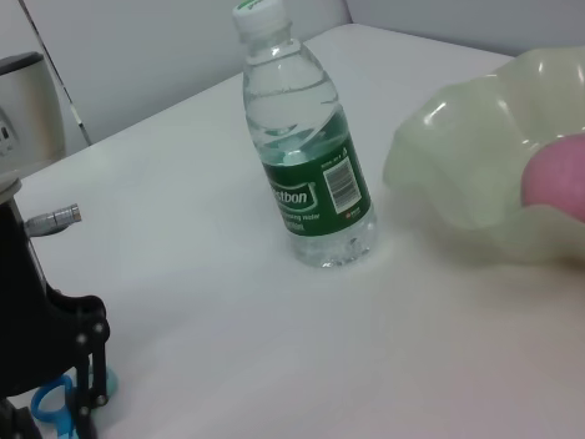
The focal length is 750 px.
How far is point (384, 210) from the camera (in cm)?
53.4
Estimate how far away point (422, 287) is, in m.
0.45
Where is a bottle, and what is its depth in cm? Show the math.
Location: (304, 141)
Endpoints: (254, 147), (345, 115)
Size in pixels = sqrt((345 - 254)^2 + (147 - 115)^2) = 96 px
Physical size: about 5.9 cm
Distance from the camera = focal length * physical size / size in pixels = 750 * 5.9 / 96 = 46.1 cm
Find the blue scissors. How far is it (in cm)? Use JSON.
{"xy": [62, 413], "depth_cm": 45.1}
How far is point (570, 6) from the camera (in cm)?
60.6
